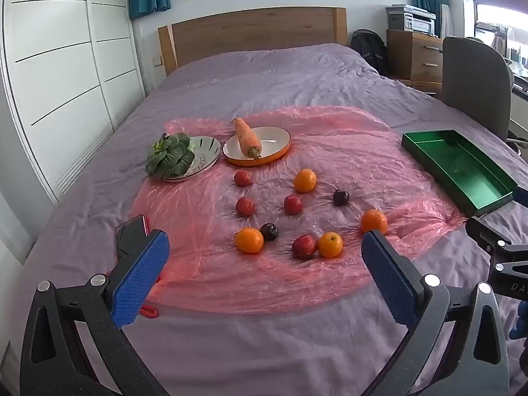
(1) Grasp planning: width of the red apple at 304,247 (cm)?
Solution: Approx. 3.6 cm.
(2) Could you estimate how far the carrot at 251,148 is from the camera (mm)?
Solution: Approx. 506 mm.
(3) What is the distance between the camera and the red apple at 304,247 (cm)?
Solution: Approx. 29.6 cm.
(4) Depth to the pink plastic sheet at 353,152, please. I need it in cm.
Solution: Approx. 48.2 cm.
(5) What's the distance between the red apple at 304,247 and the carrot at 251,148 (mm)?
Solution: Approx. 272 mm.
